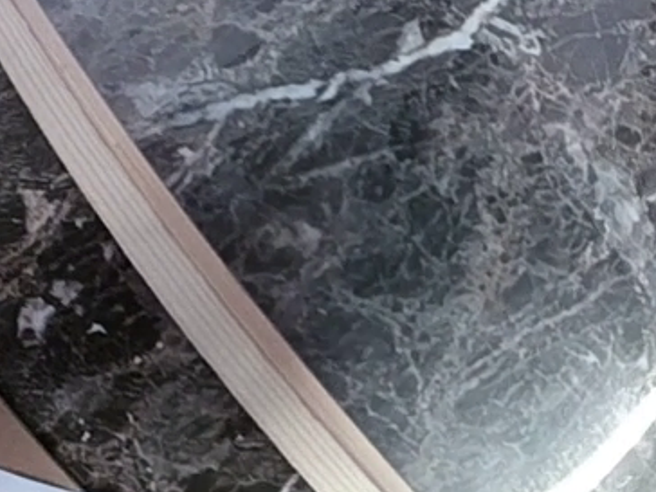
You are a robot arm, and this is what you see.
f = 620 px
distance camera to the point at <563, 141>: 197 mm
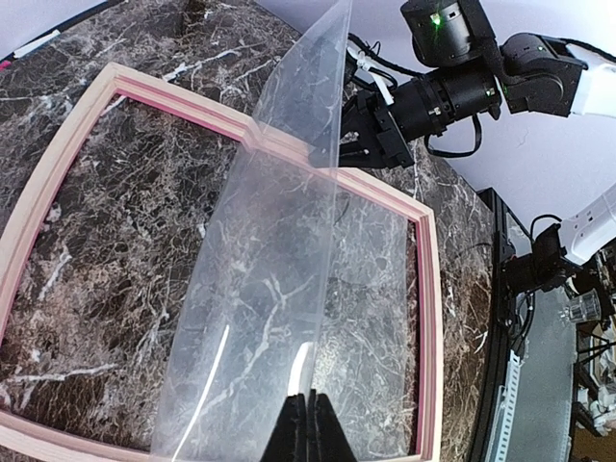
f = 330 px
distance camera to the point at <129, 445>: 180 mm
